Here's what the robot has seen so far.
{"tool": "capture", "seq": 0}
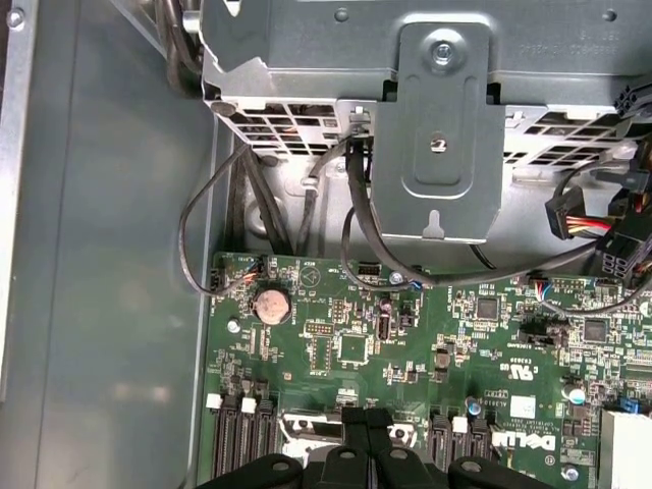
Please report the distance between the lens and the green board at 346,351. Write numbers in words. Nine inches.
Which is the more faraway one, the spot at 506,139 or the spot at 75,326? The spot at 506,139.
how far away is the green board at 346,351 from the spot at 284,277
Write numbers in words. Two inches.
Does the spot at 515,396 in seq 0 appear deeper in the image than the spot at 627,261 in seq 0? Yes.
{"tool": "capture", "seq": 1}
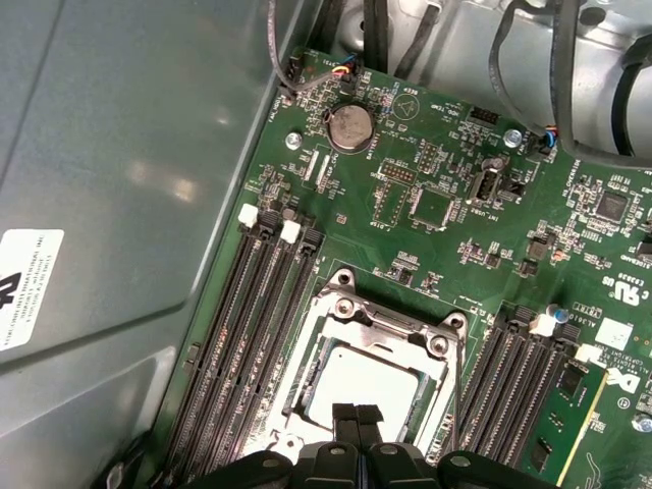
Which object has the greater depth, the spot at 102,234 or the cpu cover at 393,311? The cpu cover at 393,311.
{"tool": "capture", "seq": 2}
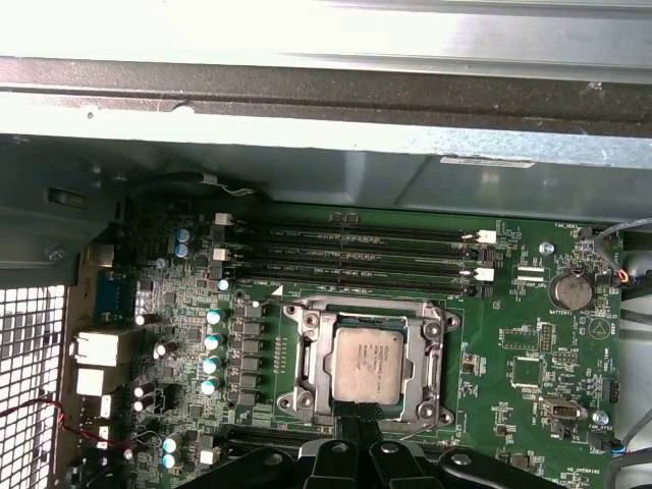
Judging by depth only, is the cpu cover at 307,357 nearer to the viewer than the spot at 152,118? No.
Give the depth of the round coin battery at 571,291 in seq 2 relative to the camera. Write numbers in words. Nine inches.
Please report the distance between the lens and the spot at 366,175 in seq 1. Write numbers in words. Seven inches.
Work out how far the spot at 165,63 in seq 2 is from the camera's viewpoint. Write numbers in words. Four inches.
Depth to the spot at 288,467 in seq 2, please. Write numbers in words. Four inches.
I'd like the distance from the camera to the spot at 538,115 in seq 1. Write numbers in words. Eight inches.
